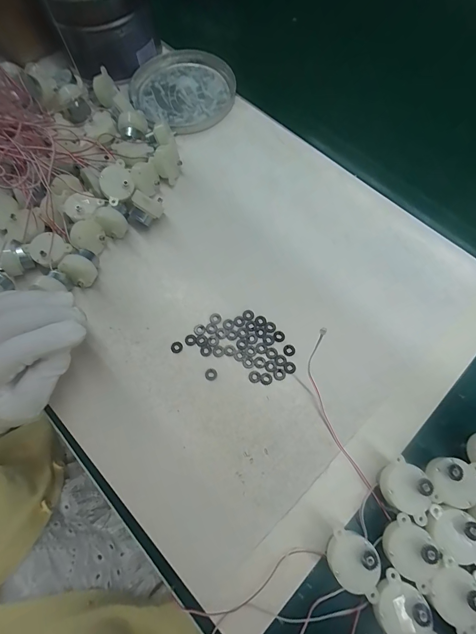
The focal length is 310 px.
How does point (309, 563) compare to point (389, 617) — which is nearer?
point (389, 617)

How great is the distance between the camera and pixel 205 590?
0.22 metres

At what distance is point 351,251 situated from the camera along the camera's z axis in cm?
31.6

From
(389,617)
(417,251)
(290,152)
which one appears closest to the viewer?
(389,617)

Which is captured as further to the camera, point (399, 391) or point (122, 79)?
point (122, 79)

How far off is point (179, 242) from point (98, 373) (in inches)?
5.99

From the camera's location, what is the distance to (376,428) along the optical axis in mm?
259

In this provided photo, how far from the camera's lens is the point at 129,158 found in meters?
0.32

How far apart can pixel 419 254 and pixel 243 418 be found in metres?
0.24

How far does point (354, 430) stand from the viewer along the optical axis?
258mm

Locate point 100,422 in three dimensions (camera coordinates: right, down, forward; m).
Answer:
(-0.114, 0.087, 0.252)

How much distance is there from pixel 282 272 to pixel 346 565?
0.784ft

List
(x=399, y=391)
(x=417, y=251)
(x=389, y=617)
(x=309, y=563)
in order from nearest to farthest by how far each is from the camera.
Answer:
(x=389, y=617)
(x=309, y=563)
(x=399, y=391)
(x=417, y=251)

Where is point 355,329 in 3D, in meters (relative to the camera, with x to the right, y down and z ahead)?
(0.109, 0.012, 0.290)

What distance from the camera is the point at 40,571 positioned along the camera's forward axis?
0.670 ft

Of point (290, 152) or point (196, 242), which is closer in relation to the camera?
point (196, 242)

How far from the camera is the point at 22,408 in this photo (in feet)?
0.76

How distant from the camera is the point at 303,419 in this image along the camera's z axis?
0.26 metres

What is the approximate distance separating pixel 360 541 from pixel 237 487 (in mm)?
92

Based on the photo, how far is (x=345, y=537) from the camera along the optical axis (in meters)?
0.21

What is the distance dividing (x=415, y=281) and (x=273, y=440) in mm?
203

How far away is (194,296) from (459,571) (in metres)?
0.28

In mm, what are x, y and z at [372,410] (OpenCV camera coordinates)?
(115, 79, 266)
